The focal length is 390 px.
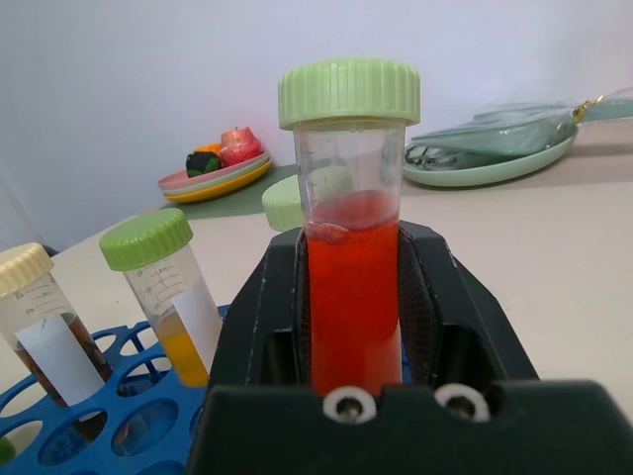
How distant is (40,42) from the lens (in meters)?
0.82

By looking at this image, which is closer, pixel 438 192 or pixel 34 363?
pixel 34 363

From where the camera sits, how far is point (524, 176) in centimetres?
37.9

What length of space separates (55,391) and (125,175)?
0.82m

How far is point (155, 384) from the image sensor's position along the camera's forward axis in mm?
189

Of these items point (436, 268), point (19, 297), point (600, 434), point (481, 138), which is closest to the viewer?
point (600, 434)

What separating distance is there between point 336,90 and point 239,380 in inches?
2.21

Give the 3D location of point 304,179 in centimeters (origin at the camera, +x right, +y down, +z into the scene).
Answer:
(-0.2, -1.3, 9.1)

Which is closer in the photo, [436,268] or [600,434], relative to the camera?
[600,434]

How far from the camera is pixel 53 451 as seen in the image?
16.0 cm

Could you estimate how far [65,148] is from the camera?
0.94m

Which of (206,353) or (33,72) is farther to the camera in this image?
(33,72)

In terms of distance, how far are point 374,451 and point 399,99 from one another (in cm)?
6.3

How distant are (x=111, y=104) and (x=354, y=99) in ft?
2.94

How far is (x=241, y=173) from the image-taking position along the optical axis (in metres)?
0.63

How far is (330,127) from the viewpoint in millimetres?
80

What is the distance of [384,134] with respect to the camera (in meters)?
0.08

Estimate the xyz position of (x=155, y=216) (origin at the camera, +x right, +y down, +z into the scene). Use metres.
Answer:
(-0.061, -0.008, 0.151)

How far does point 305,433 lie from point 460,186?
1.281 ft

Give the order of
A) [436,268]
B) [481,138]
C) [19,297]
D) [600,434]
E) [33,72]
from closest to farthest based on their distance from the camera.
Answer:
[600,434] → [436,268] → [19,297] → [481,138] → [33,72]

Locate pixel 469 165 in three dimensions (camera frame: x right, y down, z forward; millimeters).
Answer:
(159, -73, 396)

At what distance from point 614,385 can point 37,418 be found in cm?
24.8

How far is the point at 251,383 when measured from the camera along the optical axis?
0.220 feet
